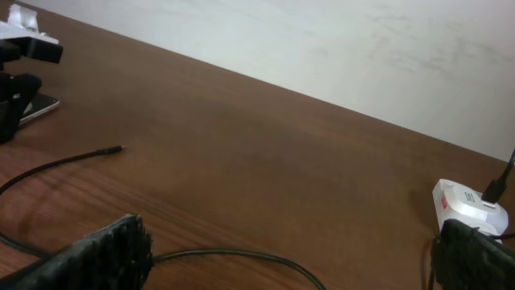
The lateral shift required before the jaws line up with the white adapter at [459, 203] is 181 mm right.
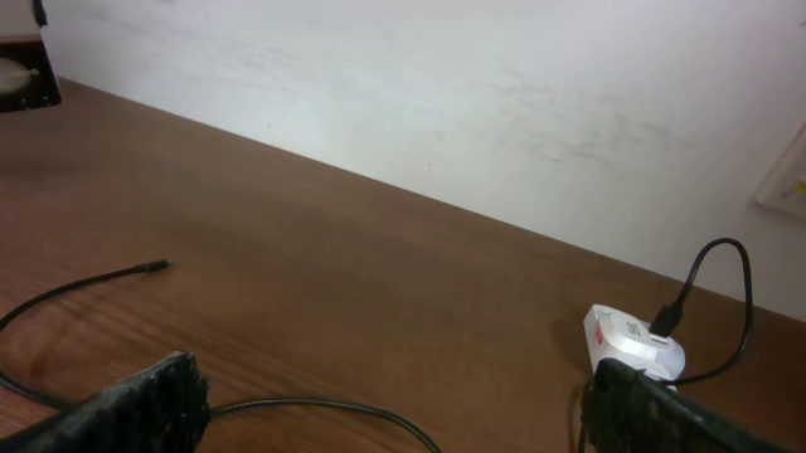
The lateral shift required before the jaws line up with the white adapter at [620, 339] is 181 mm right.
